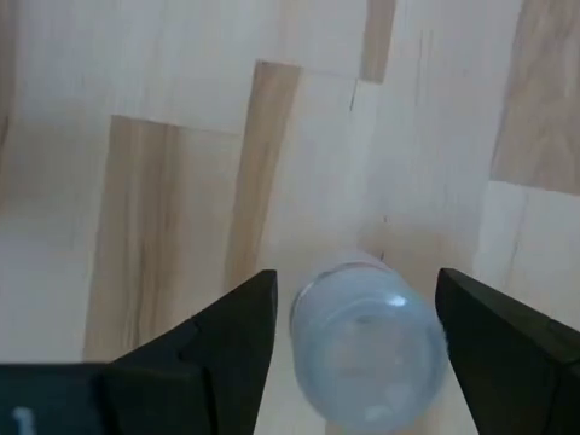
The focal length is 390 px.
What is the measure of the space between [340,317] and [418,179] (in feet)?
0.247

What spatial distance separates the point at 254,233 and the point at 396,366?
7.2cm

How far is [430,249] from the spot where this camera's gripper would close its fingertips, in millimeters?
42

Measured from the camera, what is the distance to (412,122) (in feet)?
0.436

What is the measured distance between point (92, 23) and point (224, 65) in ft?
0.142

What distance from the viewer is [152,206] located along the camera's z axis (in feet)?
0.441

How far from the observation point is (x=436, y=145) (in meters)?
0.133

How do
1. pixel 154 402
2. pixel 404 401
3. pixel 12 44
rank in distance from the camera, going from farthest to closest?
pixel 12 44 > pixel 404 401 > pixel 154 402

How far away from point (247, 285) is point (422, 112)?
0.086 metres

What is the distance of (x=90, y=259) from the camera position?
135 mm

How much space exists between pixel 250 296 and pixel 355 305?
24 mm

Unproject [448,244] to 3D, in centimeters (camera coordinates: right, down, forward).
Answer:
(5.7, 1.0, 13.6)

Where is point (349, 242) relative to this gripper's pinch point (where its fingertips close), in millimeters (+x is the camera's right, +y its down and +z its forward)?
(1, -11, 28)

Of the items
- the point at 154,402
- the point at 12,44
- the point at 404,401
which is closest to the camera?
the point at 154,402

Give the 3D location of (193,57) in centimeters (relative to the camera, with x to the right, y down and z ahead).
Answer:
(-3.1, -5.2, 13.1)

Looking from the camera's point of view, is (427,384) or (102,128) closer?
(427,384)

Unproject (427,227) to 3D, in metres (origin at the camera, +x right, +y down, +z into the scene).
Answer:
(0.049, 0.004, 0.135)

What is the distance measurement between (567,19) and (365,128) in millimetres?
83

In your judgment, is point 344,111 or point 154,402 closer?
point 154,402

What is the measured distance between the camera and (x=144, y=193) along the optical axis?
13.4 cm

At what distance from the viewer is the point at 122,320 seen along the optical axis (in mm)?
137

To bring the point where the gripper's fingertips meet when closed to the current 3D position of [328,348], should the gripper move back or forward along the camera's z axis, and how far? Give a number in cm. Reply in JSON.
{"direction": "back", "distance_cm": 3.2}

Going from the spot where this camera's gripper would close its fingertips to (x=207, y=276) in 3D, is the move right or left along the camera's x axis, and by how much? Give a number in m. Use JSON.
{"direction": "left", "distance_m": 0.047}

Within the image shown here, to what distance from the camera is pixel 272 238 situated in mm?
135

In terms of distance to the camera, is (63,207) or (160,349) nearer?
(160,349)

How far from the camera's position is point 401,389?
76mm

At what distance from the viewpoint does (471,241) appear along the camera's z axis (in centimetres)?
13.6
